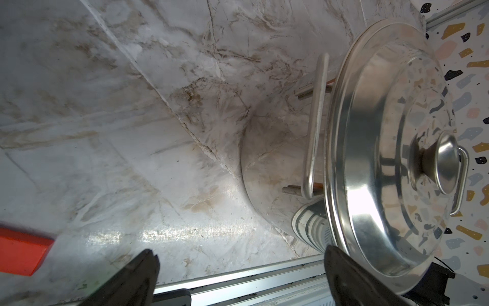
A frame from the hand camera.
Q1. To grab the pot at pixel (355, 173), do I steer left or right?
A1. Right.

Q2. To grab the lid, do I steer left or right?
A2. Right.

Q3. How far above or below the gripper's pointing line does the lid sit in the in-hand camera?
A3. Up by 27 mm.

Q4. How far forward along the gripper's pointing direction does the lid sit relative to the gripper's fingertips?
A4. 60 mm.

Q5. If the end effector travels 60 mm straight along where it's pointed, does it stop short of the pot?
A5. No.

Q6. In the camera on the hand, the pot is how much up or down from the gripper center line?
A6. Up by 21 mm.

